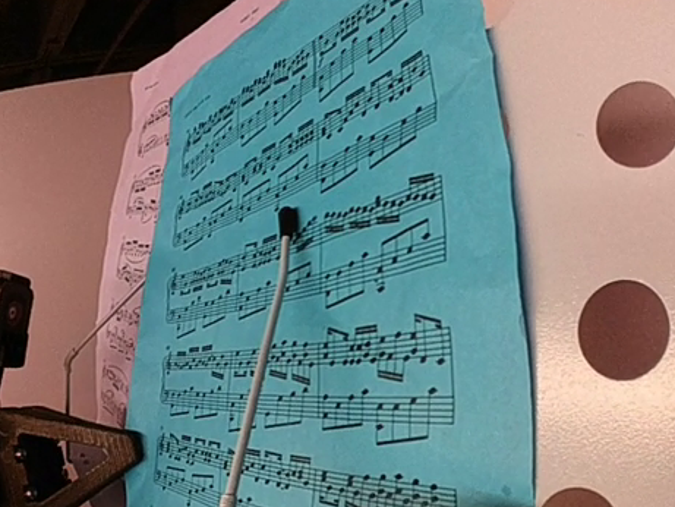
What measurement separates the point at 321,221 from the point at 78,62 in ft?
13.406

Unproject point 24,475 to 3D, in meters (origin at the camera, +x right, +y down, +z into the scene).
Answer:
(-0.158, 0.109, 0.201)

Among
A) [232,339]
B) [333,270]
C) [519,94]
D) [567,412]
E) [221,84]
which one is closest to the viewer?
[567,412]

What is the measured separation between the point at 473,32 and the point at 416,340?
3.36 inches

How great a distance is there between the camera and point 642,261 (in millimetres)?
86

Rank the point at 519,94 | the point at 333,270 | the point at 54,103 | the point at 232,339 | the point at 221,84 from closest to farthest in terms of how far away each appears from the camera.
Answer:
the point at 519,94 < the point at 333,270 < the point at 232,339 < the point at 221,84 < the point at 54,103

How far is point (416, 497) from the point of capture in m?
0.113

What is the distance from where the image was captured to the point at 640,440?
0.079m

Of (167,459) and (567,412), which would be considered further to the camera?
(167,459)

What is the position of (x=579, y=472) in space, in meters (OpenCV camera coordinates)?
(0.049, 0.044, 0.087)

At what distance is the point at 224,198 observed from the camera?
0.725ft

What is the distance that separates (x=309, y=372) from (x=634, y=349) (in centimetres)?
9.6

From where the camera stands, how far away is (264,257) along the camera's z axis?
18.9cm

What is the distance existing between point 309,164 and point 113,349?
22.5 cm

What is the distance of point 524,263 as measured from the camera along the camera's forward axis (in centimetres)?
10.6

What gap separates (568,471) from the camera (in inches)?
3.48

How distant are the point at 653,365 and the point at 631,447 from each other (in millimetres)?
16

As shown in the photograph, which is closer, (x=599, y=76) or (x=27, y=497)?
(x=599, y=76)

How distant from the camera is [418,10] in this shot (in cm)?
14.7

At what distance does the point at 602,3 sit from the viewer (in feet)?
0.319

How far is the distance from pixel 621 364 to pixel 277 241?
12.8 centimetres

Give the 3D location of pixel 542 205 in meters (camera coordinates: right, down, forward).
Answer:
(0.045, -0.011, 0.105)
